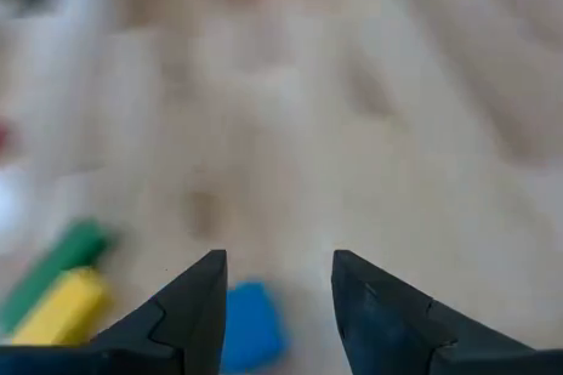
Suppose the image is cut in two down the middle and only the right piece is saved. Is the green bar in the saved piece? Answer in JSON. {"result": "no"}
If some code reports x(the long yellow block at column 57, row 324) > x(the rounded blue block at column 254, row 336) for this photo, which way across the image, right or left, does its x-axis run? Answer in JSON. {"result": "left"}
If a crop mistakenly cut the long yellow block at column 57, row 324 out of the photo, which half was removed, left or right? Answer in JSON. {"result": "left"}
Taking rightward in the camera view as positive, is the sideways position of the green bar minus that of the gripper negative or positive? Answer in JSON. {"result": "negative"}
